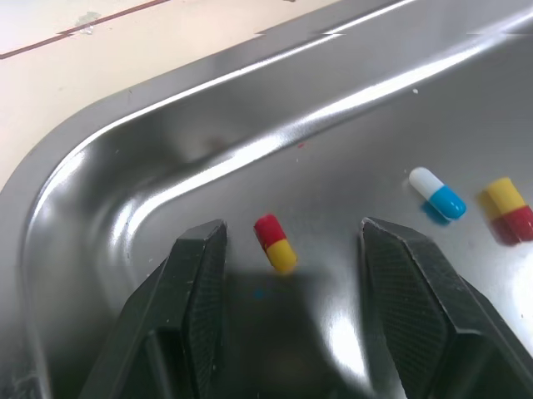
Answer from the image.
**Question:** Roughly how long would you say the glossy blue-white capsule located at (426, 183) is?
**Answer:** 2.1cm.

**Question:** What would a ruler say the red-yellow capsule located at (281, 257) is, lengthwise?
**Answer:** 1.9cm.

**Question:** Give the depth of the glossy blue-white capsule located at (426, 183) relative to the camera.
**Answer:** 10.7cm.

